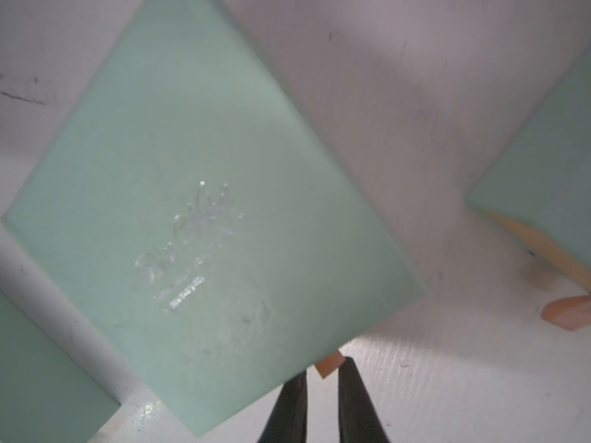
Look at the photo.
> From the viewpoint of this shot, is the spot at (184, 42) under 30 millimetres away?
nope
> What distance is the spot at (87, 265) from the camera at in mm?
It's about 78 millimetres away.
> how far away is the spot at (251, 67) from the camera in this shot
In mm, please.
I'd say 62 millimetres.
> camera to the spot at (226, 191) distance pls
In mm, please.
Close to 68 millimetres.
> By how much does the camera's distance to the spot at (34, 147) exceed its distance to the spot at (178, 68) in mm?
Around 41 millimetres, I think.
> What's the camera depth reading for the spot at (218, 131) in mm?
65 millimetres from the camera.
